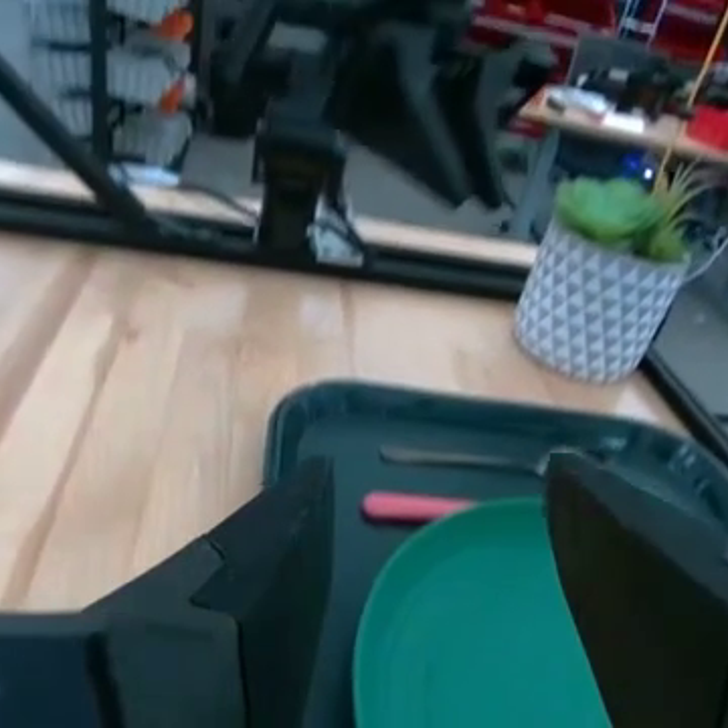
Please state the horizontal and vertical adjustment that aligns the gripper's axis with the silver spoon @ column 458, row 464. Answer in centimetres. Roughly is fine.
5 centimetres to the right; 17 centimetres down
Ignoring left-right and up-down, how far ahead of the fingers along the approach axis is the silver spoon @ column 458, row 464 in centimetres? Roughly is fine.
Roughly 32 centimetres
